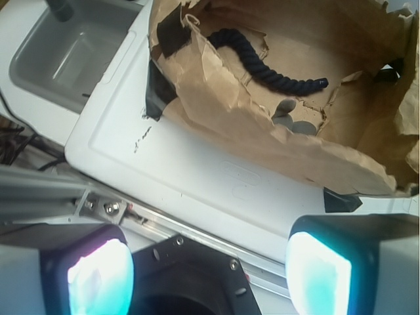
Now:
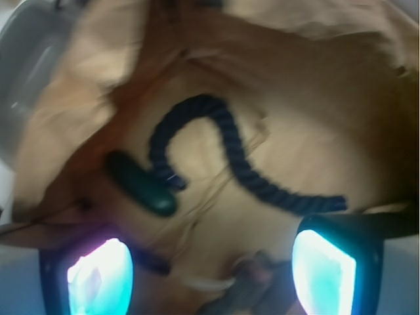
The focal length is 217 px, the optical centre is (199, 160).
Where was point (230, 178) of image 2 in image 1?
[250, 79]
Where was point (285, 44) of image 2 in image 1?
out of view
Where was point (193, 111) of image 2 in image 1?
[220, 39]
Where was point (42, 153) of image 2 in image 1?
[181, 0]
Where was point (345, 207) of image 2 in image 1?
[326, 83]
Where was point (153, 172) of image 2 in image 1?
hidden
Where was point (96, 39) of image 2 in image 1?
out of view
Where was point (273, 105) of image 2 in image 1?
[268, 33]
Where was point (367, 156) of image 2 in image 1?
[331, 54]
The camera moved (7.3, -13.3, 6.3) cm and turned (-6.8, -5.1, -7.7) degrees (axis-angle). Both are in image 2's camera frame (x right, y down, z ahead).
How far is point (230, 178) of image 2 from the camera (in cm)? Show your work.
In image 1: (250, 79)
Lens distortion: small
Corrected for the turn = (250, 79) rotated by (6.8, 5.1, 7.7) degrees = (287, 55)
Shift in y = 55 - 178 = -123 px
Pixels from centre = 55 - 160 = -105 px
Depth = (focal length · move down - pixels from centre · move ahead) / shift = (217 · (-13.3) - (-105) · 6.3) / (-123) = (-2886.1 - (-661.5)) / (-123) = -2224.6 / (-123) = 18.1 cm
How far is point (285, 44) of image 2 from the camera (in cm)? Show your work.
In image 1: out of view, so can't triangulate
Depth ≈ 13.5 cm
